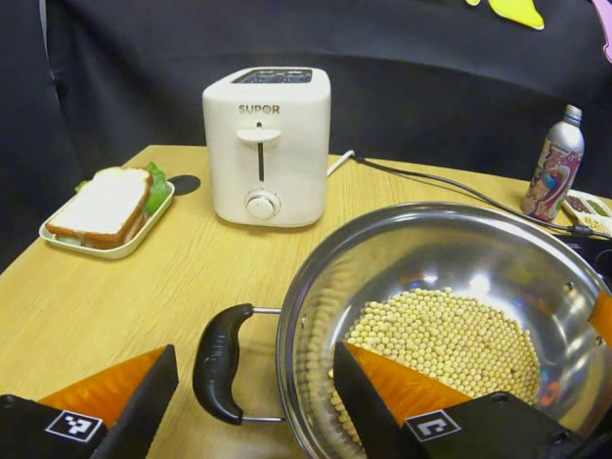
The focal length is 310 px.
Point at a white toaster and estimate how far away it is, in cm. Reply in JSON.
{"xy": [267, 104], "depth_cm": 23.9}
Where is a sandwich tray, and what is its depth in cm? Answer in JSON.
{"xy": [128, 248], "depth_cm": 27.9}
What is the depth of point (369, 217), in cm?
21.5
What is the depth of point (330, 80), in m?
0.497
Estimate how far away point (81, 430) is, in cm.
6.0
